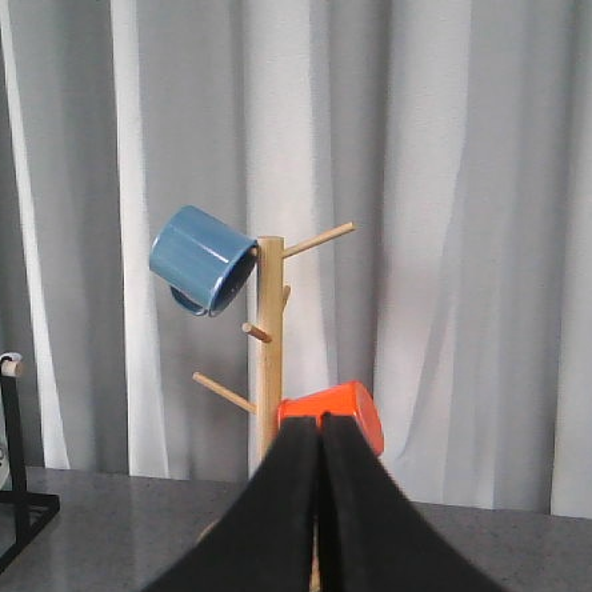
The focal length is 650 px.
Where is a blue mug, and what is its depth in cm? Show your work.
Location: (206, 259)
Edges: (157, 235), (240, 286)
Apparent size = sqrt((240 - 157)**2 + (286 - 235)**2) = 97 px
Real size ~ 8.1 cm
Depth = focal length * real size / apparent size = 650 * 8.1 / 97 = 54.3 cm
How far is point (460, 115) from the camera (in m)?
0.582
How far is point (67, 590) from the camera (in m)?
0.559
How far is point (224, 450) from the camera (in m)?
0.747
